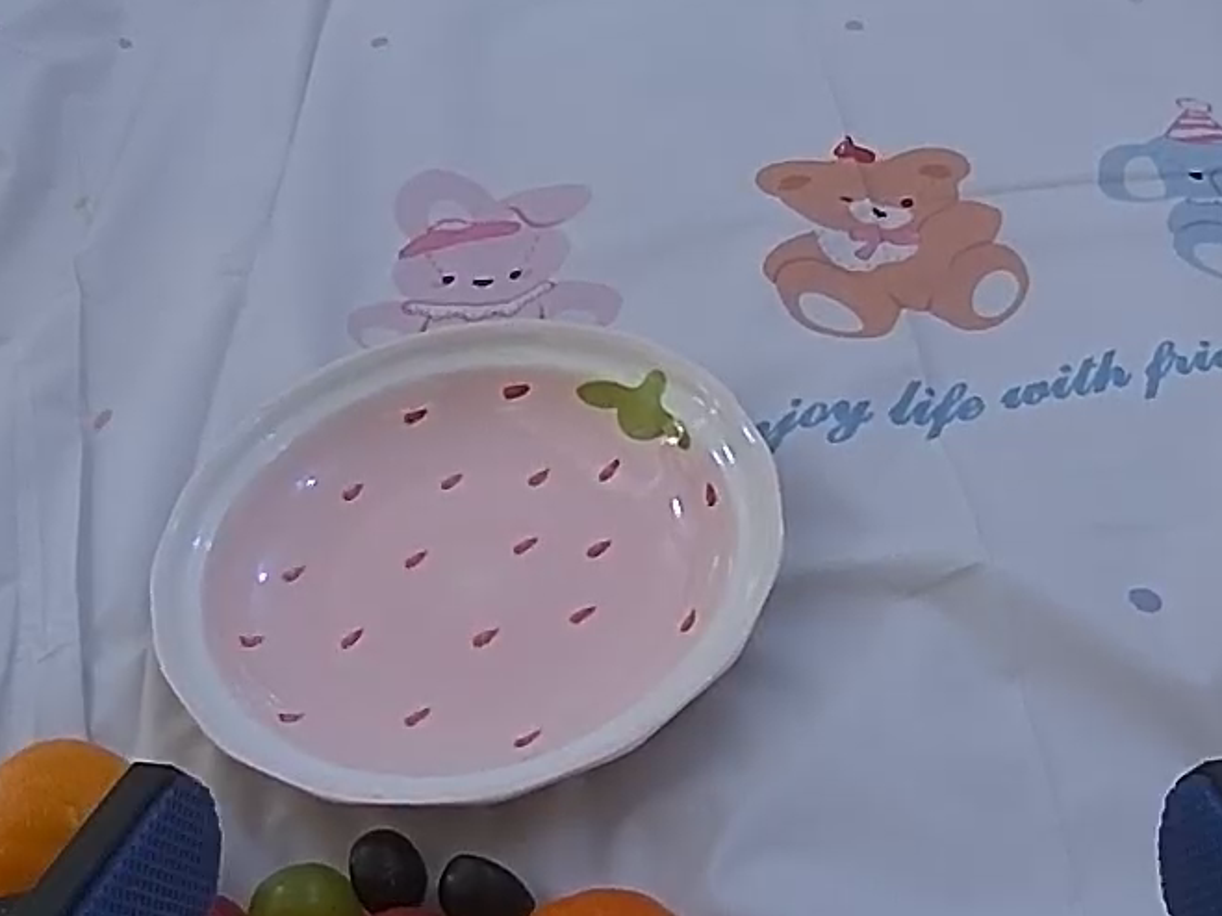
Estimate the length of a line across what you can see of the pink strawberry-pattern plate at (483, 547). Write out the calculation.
Physical size ≈ 19.6 cm
Edge pixels: (166, 673), (768, 454)
Size in pixels = √((768 − 166)² + (673 − 454)²) = 641 px
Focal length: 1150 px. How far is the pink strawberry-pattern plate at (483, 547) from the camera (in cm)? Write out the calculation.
Distance = focal length × physical size ÷ size in pixels = 1150 × 19.6 ÷ 641 = 35.2 cm
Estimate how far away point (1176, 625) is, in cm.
30.4
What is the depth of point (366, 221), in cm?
50.3
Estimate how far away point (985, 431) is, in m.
0.38
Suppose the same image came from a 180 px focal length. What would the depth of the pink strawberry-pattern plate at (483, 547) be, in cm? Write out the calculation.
Distance = focal length × physical size ÷ size in pixels = 180 × 19.6 ÷ 641 = 5.5 cm
